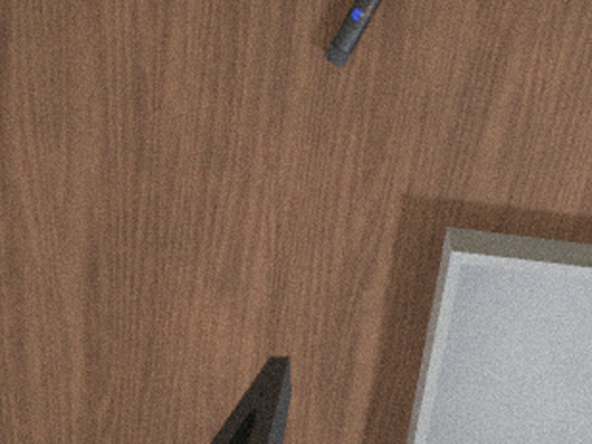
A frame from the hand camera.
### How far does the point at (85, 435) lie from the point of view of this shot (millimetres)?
The camera is 562 mm from the point at (85, 435).

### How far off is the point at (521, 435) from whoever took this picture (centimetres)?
About 51.5 cm from the camera.

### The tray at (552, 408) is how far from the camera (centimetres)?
Around 50.2 cm.

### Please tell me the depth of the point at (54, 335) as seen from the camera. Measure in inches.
Around 20.6 in.

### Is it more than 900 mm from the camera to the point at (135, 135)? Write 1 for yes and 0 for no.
0

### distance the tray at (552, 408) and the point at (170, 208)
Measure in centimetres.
approx 30.9 cm

